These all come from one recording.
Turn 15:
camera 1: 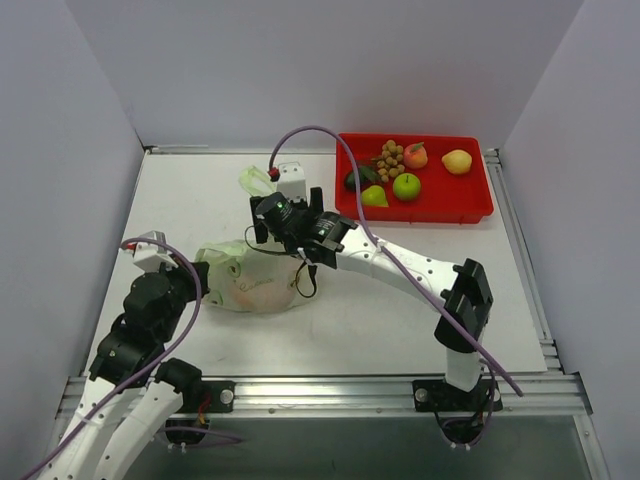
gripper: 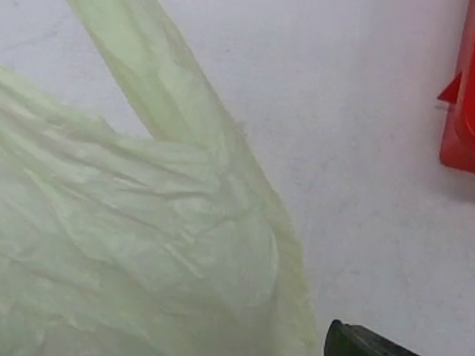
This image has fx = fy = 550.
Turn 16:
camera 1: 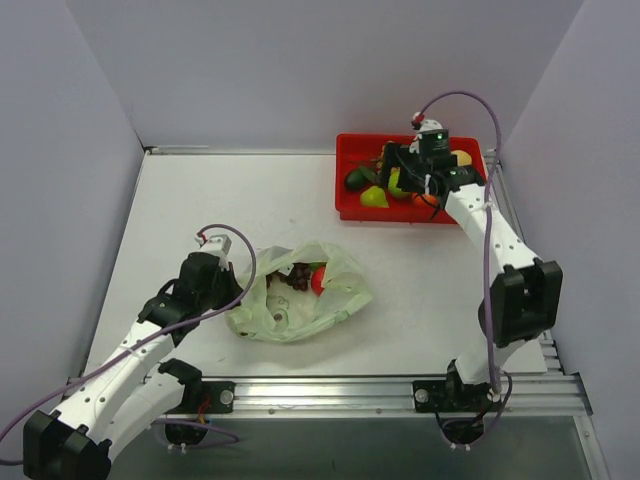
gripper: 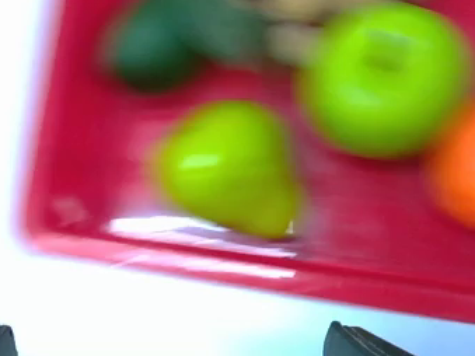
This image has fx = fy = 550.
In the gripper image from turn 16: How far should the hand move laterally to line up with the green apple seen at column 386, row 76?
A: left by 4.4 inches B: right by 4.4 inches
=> B
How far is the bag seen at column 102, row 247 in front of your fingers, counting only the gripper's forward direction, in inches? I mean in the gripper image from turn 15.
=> 0.2 inches
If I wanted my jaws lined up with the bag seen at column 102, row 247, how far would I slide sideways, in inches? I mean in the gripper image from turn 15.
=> left by 0.5 inches
